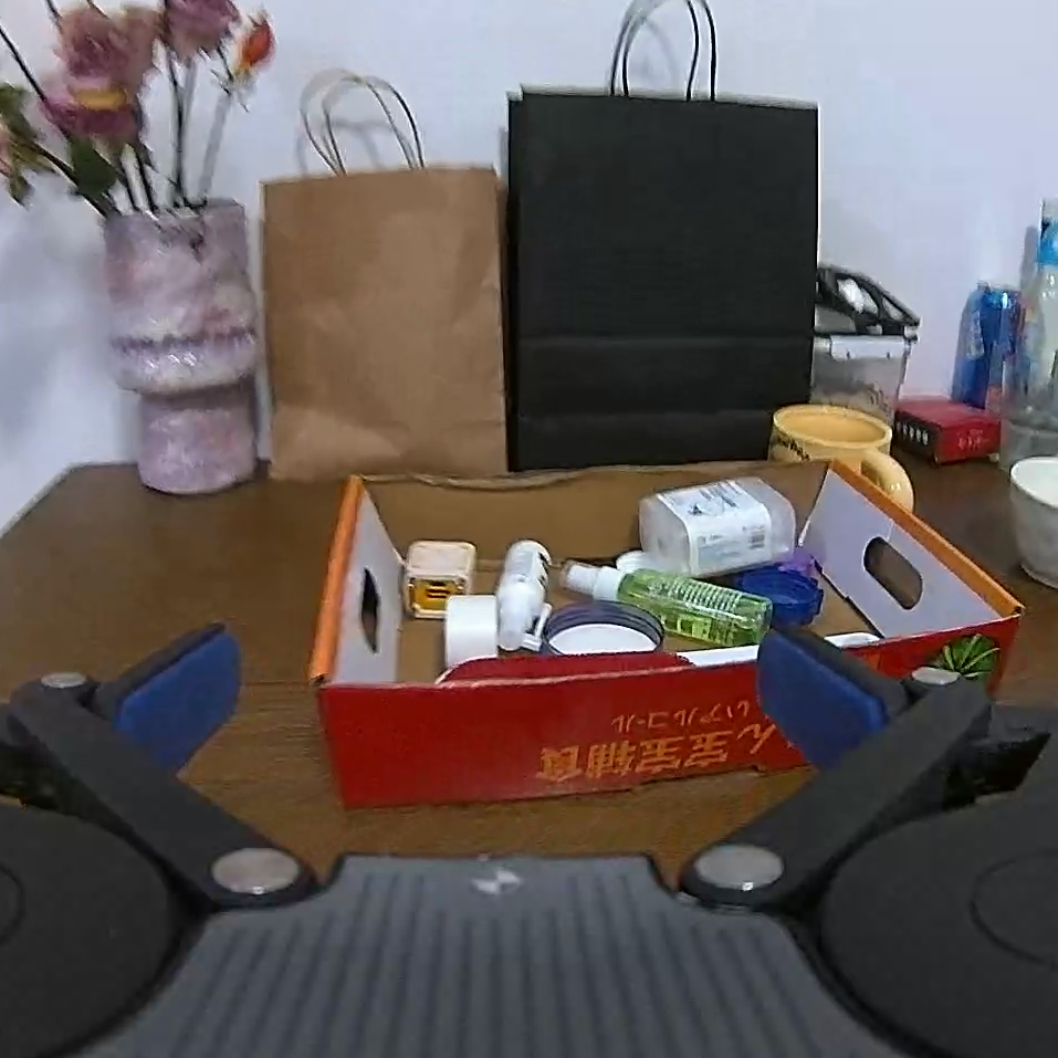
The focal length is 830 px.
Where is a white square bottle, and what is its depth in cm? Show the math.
Position in the image: (716, 527)
Opposite edges: (640, 542), (795, 514)
Size in the image = √((795 − 640)² + (542 − 514)²) = 158 px
Physical size ≈ 10.0 cm
Depth = focal length × physical size / size in the image = 830 × 10.0 / 158 = 52.5 cm
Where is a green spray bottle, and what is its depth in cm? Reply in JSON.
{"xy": [683, 592], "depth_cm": 45.5}
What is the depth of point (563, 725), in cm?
31.8
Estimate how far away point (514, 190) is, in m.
0.635
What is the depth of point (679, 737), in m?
0.330
